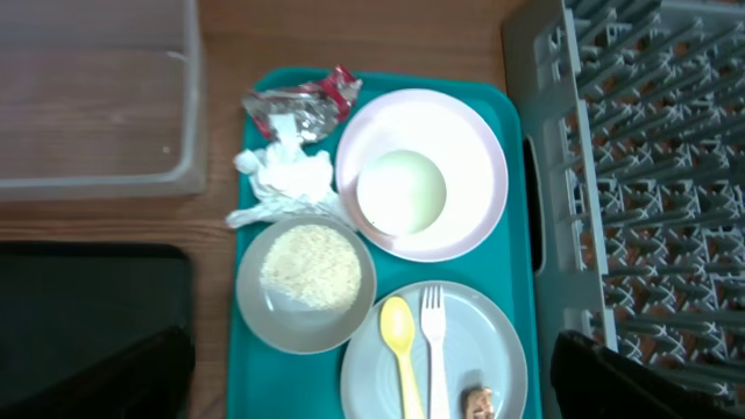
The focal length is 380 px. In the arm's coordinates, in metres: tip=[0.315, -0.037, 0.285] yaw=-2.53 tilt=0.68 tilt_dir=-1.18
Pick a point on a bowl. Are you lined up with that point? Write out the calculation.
Bowl: pixel (304, 331)
Spot straight below the gripper: (320, 302)
Offset right in the image: about -0.015 m
Offset up in the image: about -0.026 m
Image right, in the arm's axes = (cos(yaw), sin(yaw)) = (cos(-2.53), sin(-2.53)) = (-0.819, -0.574)
Image up, in the arm's axes = (-sin(yaw), cos(yaw)) = (0.574, -0.819)
Move = offset right * image right + offset up * image up = -0.015 * (-0.819, -0.574) + (-0.026) * (0.574, -0.819) = (-0.003, 0.030) m
Goal = tip + move = (0.315, -0.037) + (-0.003, 0.030) = (0.312, -0.007) m
Length of the move = sqrt((-0.003)^2 + 0.030^2) = 0.030 m
Lined up (within 0.02 m)? 0.030 >= 0.02, so no
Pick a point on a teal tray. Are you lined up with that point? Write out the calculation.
Teal tray: pixel (283, 385)
Spot straight below the gripper: (320, 302)
Offset right in the image: about -0.032 m
Offset up in the image: about -0.077 m
Image right, in the arm's axes = (cos(yaw), sin(yaw)) = (cos(-2.53), sin(-2.53)) = (-0.819, -0.574)
Image up, in the arm's axes = (-sin(yaw), cos(yaw)) = (0.574, -0.819)
Move = offset right * image right + offset up * image up = -0.032 * (-0.819, -0.574) + (-0.077) * (0.574, -0.819) = (-0.018, 0.081) m
Goal = tip + move = (0.315, -0.037) + (-0.018, 0.081) = (0.297, 0.044) m
Length of the move = sqrt((-0.018)^2 + 0.081^2) = 0.083 m
Lined up (within 0.02 m)? 0.083 >= 0.02, so no
